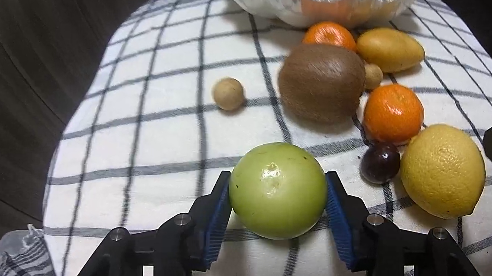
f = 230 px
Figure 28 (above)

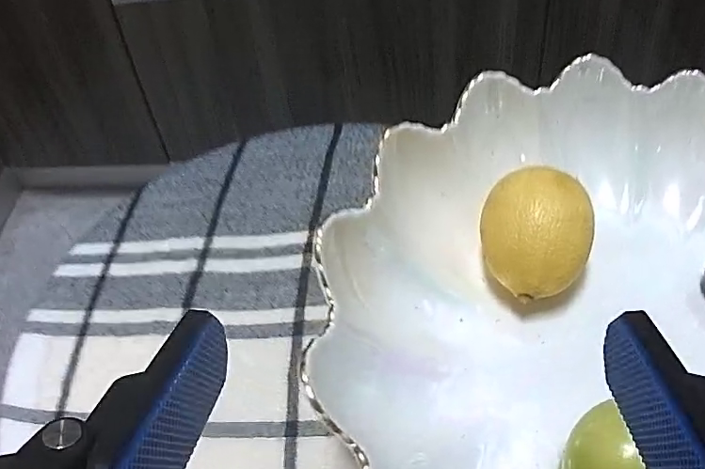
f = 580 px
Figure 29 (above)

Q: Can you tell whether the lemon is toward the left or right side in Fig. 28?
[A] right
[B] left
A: A
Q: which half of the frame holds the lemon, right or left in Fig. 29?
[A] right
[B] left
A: A
